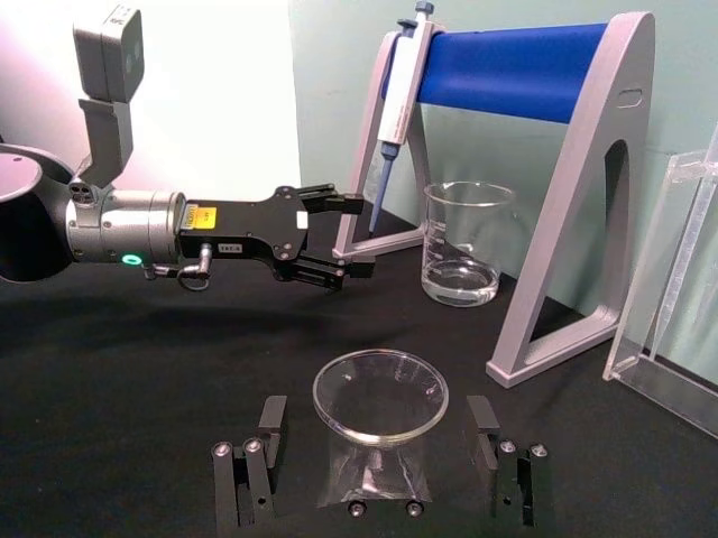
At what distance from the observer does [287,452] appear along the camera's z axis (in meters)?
0.303

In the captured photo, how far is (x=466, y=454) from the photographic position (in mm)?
301

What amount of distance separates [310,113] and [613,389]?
809 millimetres

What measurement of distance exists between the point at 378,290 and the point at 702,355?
0.306 meters

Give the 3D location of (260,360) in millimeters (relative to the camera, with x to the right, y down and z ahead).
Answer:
(-85, 82, 394)

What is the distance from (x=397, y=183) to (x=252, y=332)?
39.2cm

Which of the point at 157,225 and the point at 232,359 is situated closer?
the point at 157,225

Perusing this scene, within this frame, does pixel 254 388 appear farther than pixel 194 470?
Yes

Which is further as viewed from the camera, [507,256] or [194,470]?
[507,256]

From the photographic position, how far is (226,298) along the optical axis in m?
0.496

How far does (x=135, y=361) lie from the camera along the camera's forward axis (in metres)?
0.394

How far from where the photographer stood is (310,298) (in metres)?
0.496

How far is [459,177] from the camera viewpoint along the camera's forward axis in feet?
1.957

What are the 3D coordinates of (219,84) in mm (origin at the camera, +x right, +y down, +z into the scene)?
(-294, -397, 945)

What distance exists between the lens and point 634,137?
31.9 cm

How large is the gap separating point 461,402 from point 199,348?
24.1 cm

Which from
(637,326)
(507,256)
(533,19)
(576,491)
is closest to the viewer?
(576,491)

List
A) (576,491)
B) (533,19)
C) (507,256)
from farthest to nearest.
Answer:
(507,256) > (533,19) > (576,491)

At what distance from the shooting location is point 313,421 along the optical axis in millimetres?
328

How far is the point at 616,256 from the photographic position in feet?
1.274

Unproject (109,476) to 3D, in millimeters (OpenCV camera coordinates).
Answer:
(-161, 136, 285)

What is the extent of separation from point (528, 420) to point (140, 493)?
271 mm

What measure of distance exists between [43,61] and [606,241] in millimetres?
980
